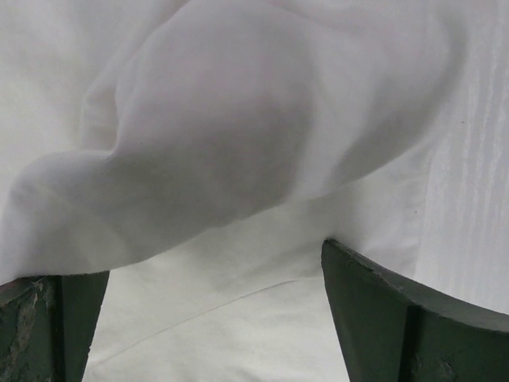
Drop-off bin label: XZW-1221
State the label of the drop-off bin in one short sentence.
The drop-off bin's label is XZW-1221.
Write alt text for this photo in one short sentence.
Loosely folded white fabric seen close up, with two dark gripper fingers at the bottom corners.
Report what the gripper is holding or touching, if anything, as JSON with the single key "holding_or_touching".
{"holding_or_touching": "white fabric"}
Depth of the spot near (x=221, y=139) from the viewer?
131 mm
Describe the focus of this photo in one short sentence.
The focus is rather soft, with the raised fold of material looking blurry.
